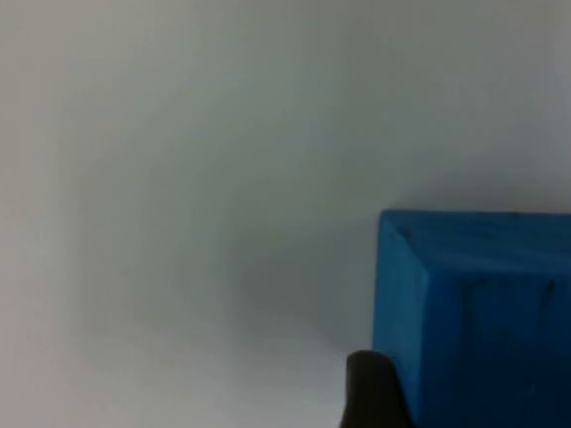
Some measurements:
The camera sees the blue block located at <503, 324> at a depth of 3.5 in.
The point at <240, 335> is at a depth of 5.6 in.
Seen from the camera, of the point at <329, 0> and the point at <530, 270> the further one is the point at <329, 0>.
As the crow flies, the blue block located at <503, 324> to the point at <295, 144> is 2.5 in.
